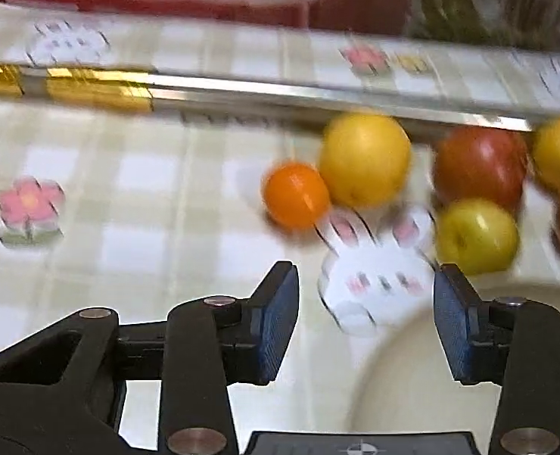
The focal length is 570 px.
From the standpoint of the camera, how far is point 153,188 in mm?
321

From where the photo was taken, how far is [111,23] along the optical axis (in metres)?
0.443

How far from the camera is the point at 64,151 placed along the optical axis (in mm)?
332

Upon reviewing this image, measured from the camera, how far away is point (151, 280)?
278mm

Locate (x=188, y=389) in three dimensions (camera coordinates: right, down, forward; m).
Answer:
(-0.014, 0.024, 0.079)

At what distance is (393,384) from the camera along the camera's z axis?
0.768 feet

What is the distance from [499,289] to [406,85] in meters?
0.222

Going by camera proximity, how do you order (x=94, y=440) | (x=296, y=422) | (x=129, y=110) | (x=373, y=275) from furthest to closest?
(x=129, y=110)
(x=373, y=275)
(x=296, y=422)
(x=94, y=440)

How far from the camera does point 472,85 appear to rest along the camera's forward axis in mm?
437

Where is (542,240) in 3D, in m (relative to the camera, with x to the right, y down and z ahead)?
(0.160, 0.012, 0.320)

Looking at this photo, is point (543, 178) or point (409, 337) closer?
point (409, 337)

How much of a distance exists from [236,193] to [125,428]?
0.503ft

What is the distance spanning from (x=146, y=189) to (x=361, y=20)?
451 mm

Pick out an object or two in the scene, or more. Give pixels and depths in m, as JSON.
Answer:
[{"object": "cream plate", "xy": [411, 356], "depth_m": 0.242}]

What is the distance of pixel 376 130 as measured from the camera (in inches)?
11.91

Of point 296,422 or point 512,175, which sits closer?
point 296,422

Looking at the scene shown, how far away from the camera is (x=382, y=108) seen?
35.9 centimetres

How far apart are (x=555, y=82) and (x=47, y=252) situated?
441 mm
